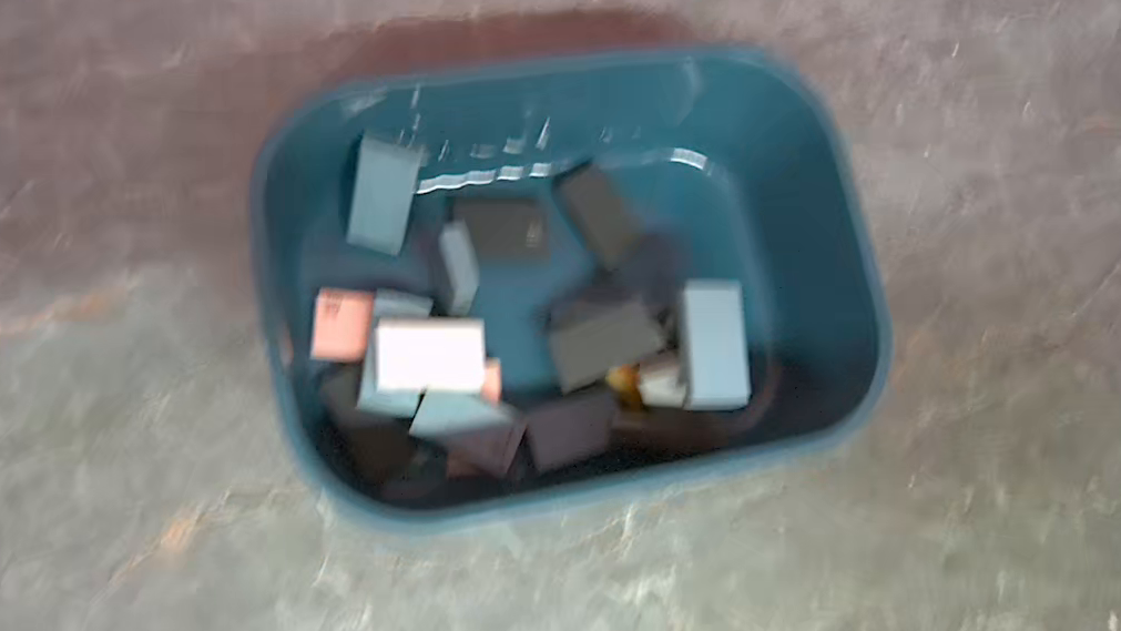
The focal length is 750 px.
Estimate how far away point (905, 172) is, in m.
0.396
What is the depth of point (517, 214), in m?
0.345
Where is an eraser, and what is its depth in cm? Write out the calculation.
Location: (387, 166)
Opposite edges: (367, 247), (394, 144)
Size in the image = sqrt((394 - 367)^2 + (247 - 144)^2) = 106 px
Real size ≈ 4.5 cm
Distance = focal length * real size / size in the image = 750 * 4.5 / 106 = 31.8 cm
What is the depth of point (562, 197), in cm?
35.4
